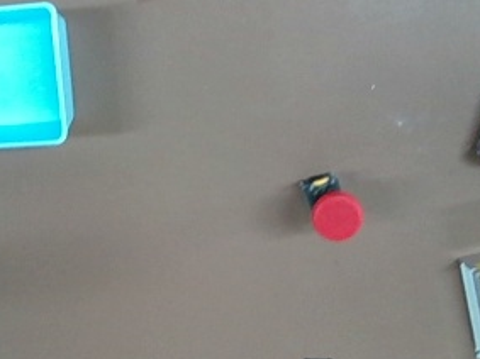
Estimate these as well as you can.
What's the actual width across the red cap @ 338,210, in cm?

3.7

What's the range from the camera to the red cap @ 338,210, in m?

0.498

